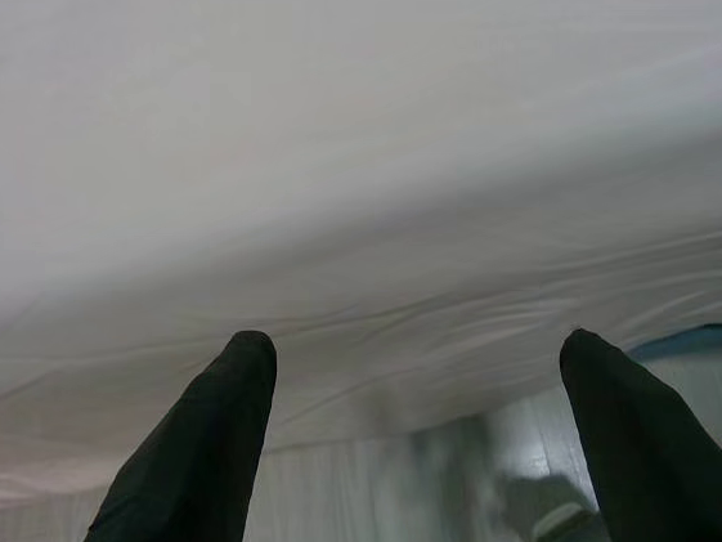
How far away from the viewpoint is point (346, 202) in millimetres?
158

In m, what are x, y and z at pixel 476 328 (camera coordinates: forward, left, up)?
(0.215, -0.048, -0.024)

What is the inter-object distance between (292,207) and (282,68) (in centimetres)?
4.5

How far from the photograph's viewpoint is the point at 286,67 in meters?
0.17

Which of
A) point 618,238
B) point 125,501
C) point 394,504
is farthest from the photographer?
point 394,504

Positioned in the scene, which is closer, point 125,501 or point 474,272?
point 125,501

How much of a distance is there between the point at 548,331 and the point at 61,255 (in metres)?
0.19

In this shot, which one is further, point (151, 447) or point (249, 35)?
point (249, 35)

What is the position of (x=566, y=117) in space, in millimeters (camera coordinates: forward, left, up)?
(143, -57, 43)

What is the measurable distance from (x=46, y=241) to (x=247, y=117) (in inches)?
3.07

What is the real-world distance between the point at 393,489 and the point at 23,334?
1.370ft

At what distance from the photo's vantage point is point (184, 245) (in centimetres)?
16.9

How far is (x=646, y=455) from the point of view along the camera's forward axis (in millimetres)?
69

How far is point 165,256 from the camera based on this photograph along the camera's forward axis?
171 mm

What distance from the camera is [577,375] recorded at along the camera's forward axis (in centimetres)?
9.5

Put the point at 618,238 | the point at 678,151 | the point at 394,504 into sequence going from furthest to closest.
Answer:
the point at 394,504, the point at 618,238, the point at 678,151

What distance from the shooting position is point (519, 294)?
193 mm

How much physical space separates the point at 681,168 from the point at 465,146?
0.06 meters

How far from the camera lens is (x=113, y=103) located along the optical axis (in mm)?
181

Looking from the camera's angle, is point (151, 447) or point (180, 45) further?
point (180, 45)

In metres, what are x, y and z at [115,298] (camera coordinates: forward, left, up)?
(0.179, 0.083, -0.009)

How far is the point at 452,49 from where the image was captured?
0.497 feet
